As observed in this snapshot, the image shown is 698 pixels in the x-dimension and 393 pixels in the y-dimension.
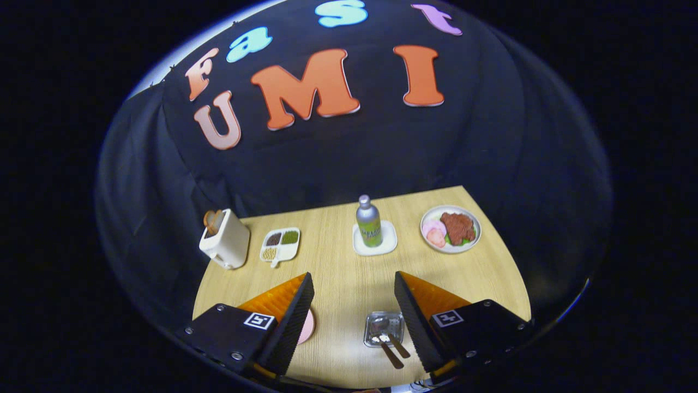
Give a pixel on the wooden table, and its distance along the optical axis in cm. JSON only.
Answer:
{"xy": [338, 284], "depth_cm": 43.7}

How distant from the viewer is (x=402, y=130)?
57.4 cm

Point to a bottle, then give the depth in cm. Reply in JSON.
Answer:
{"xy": [369, 221], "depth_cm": 43.1}

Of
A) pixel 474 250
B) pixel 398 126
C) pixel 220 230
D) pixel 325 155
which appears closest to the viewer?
pixel 474 250

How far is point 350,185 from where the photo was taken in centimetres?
75.2

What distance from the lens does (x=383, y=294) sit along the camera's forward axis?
0.386m

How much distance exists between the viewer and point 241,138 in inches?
23.54

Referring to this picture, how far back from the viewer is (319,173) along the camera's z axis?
717mm

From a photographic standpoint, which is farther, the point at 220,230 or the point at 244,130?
the point at 244,130

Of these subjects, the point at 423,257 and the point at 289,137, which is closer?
the point at 423,257

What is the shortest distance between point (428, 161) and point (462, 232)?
360 mm

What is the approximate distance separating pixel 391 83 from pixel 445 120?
24.8 centimetres

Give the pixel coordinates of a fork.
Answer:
(392, 356)

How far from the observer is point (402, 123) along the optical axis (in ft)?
1.822

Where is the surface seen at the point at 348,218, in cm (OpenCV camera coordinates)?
(-2.1, 6.3, 65.5)

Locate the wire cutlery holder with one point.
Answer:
(375, 328)

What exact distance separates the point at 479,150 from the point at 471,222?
1.259 ft

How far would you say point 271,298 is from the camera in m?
0.094

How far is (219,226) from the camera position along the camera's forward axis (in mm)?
498

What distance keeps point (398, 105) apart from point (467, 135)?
0.314 m

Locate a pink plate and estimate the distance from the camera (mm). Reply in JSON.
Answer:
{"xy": [307, 326], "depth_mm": 326}

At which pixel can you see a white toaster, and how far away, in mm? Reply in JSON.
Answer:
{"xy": [224, 243], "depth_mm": 466}

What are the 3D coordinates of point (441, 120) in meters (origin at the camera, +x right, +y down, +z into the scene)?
(0.322, -0.348, 0.533)
